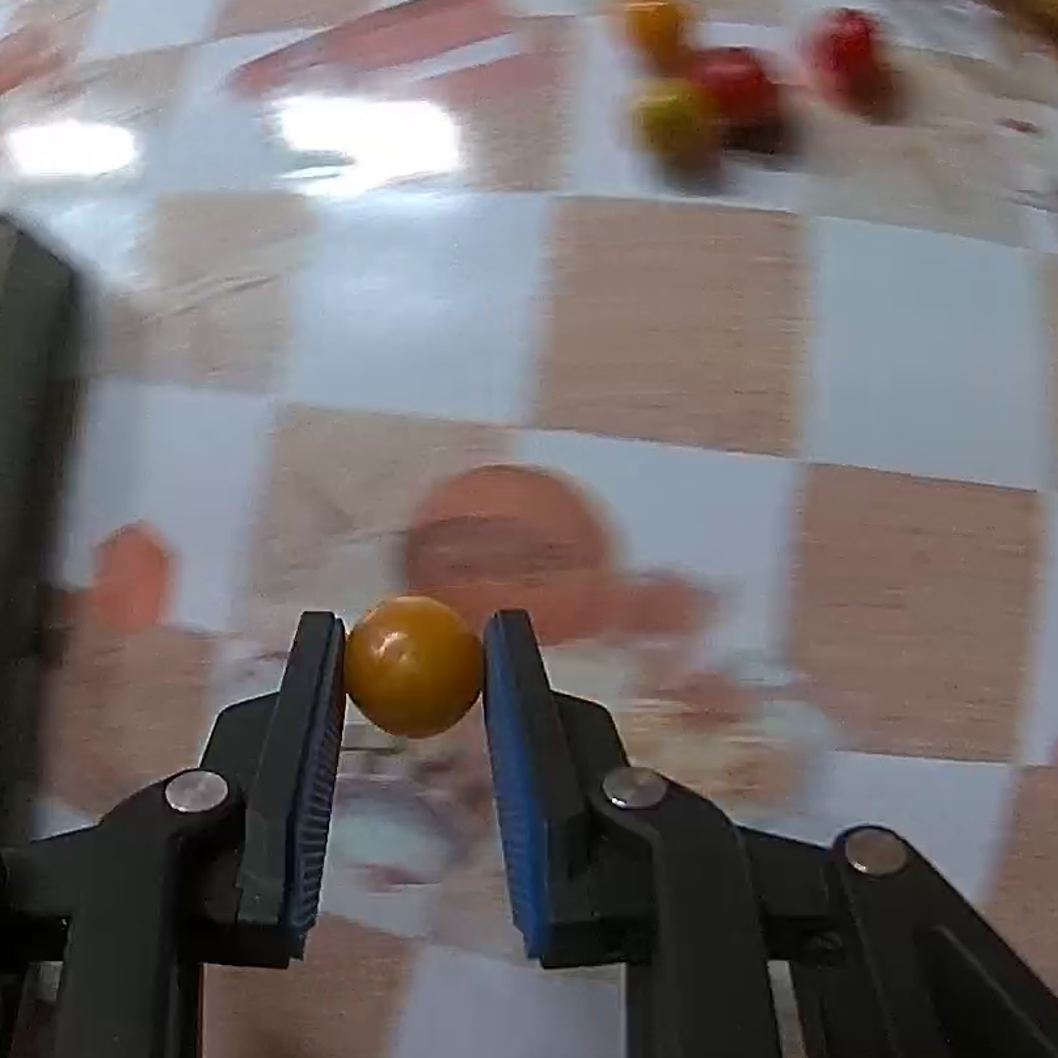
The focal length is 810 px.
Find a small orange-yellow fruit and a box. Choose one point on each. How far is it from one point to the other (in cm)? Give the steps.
Small orange-yellow fruit: at (414, 664), depth ≈ 11.2 cm
Box: at (24, 379), depth ≈ 22.5 cm
Difference across the image ≈ 12.7 cm
Depth difference = 22.5 - 11.2 = 11.3 cm
Distance = √(difference across the image² + depth difference²) = √(12.7² + 11.3²) = 17.0 cm
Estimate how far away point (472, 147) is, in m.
0.213
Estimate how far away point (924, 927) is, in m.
0.051
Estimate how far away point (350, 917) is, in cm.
17.1
